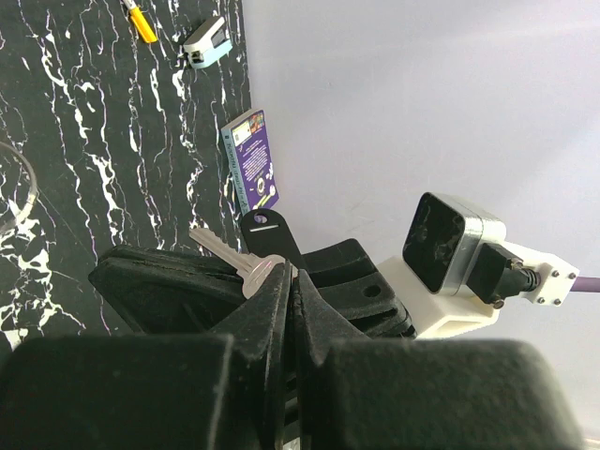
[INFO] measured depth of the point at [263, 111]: 76.9 cm
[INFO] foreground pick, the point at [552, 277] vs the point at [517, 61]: The point at [552, 277]
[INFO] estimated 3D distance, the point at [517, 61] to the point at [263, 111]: 46.5 cm
